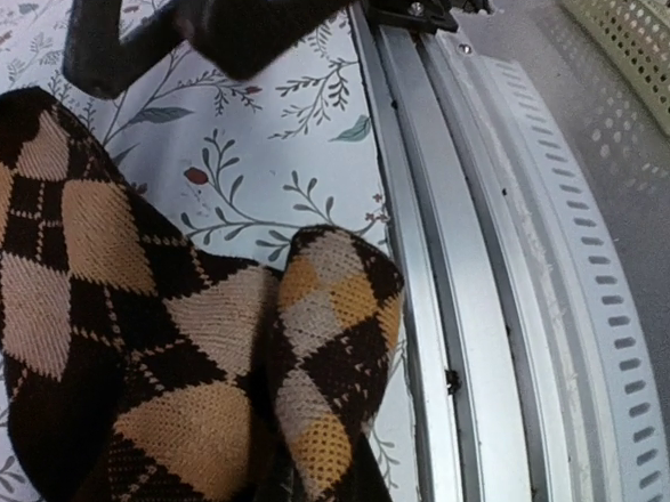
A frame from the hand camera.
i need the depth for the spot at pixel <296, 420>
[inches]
Around 3 inches
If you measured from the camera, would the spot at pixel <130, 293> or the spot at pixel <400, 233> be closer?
The spot at pixel <130, 293>
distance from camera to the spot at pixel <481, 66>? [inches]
Around 9 inches
